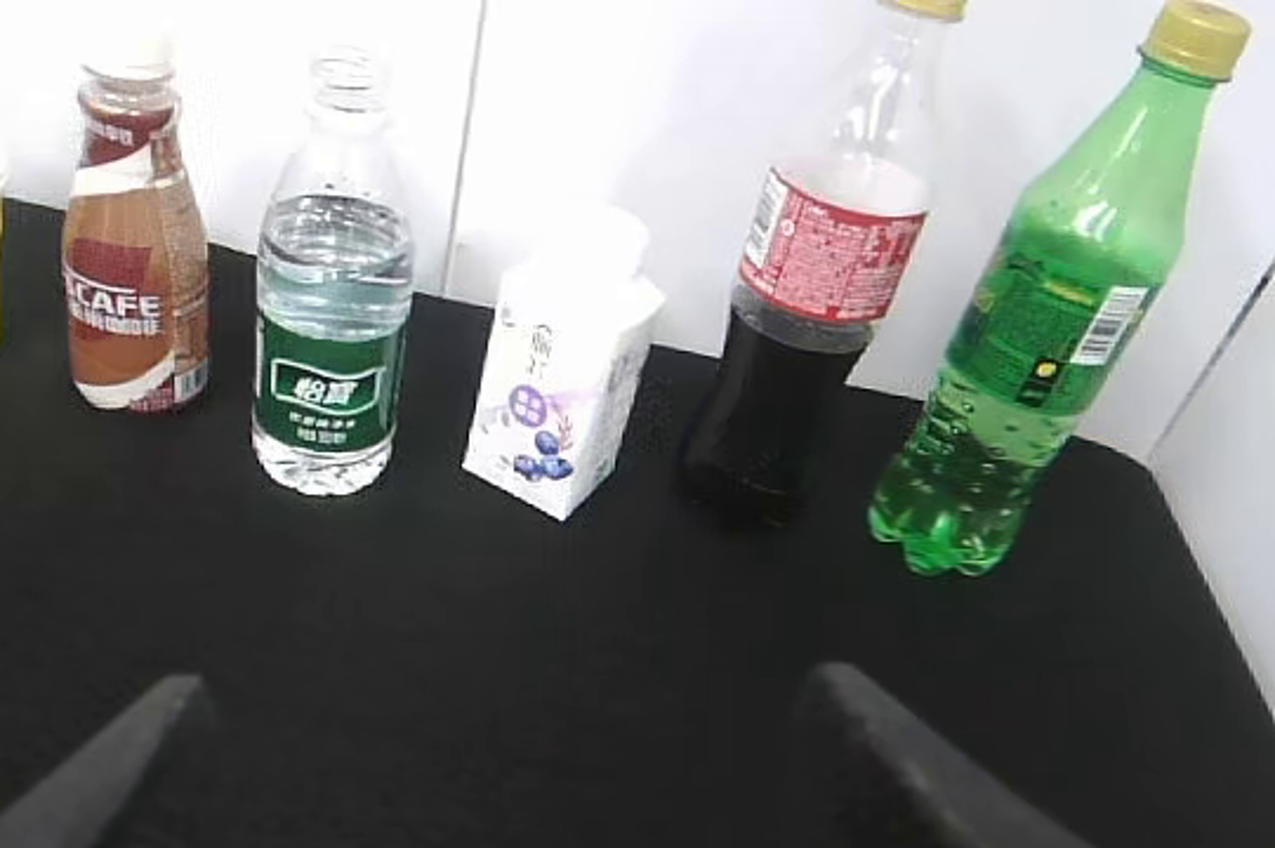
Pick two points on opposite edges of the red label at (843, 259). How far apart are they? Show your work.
True size ≈ 5.7 cm
Endpoints: (753, 236), (902, 274)
Apparent size = sqrt((902 - 753)^2 + (274 - 236)^2) = 154 px
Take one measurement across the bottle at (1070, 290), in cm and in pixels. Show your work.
True size ≈ 5.7 cm
Endpoints: (997, 249), (1137, 327)
Apparent size = sqrt((1137 - 997)^2 + (327 - 249)^2) = 160 px
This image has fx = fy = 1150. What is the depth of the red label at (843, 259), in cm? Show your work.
Depth = focal length * true size / apparent size = 1150 * 5.7 / 154 = 42.6 cm
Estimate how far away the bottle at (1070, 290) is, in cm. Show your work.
Depth = focal length * true size / apparent size = 1150 * 5.7 / 160 = 41.0 cm
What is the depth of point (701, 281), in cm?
61.7
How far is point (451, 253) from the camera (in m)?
0.621
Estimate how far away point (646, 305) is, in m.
0.462
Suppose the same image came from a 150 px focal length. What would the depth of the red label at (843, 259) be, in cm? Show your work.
Depth = focal length * true size / apparent size = 150 * 5.7 / 154 = 5.6 cm
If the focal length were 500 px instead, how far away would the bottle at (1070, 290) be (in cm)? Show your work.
Depth = focal length * true size / apparent size = 500 * 5.7 / 160 = 17.8 cm
